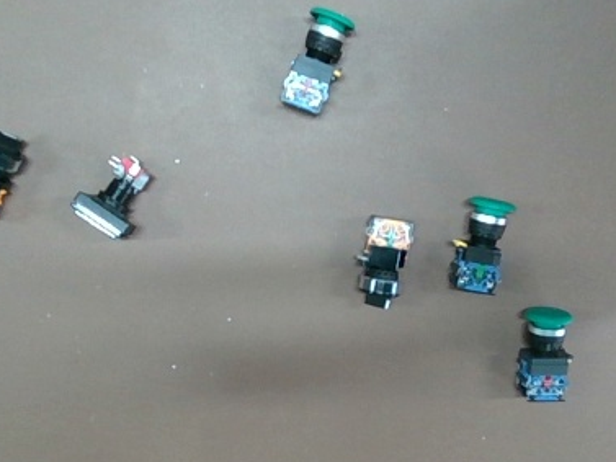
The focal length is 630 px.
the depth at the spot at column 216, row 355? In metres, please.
Roughly 0.557m.
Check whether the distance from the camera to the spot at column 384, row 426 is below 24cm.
Nope.
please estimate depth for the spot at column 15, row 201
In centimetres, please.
Roughly 53.7cm.
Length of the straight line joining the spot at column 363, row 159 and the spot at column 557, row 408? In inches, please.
Roughly 11.2in.
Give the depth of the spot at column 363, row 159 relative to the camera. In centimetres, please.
Roughly 54.3cm.
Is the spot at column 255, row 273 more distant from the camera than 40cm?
Yep.
